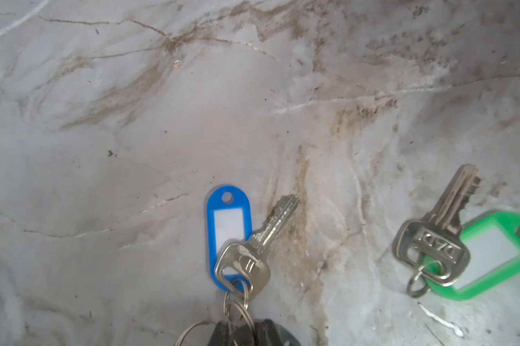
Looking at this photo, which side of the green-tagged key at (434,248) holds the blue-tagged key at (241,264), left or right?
left
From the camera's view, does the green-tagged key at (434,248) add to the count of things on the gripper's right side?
yes
